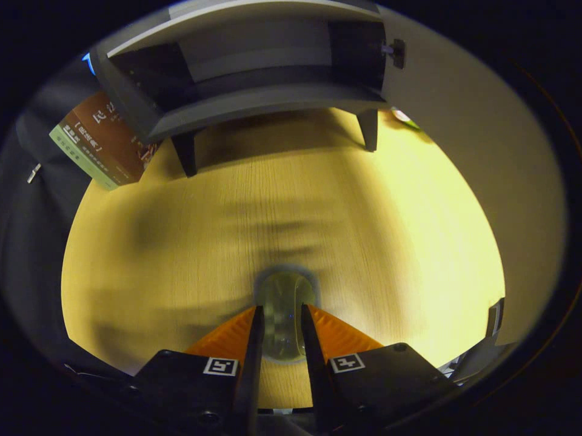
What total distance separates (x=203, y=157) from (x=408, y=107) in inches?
12.71

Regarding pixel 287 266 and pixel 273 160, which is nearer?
pixel 287 266

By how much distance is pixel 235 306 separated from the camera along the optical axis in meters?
0.181

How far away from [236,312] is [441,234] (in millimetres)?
278

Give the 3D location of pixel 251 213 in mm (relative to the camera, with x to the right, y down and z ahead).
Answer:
(-48, -7, 243)

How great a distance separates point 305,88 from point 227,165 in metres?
0.183

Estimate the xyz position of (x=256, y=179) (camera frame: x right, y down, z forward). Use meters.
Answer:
(-0.048, -0.063, 0.272)

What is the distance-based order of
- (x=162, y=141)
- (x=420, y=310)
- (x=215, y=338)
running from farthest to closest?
1. (x=162, y=141)
2. (x=420, y=310)
3. (x=215, y=338)

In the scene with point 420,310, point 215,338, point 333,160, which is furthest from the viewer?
point 333,160

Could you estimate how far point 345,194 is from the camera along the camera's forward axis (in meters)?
0.253

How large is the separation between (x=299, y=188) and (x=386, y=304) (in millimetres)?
195

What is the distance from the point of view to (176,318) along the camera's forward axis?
17.0 cm

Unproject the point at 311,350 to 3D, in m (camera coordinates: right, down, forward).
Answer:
(0.013, 0.083, 0.085)

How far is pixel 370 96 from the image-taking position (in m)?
0.206

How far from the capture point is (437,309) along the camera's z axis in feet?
0.539

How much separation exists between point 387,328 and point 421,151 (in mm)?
353

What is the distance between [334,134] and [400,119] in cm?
18.2

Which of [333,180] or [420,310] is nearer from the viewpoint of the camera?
[420,310]

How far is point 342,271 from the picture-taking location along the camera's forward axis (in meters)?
0.197

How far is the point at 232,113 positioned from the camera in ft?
0.654

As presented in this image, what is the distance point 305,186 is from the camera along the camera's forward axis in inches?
10.33

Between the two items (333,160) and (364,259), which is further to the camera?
(333,160)

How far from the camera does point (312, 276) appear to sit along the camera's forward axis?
0.643 ft
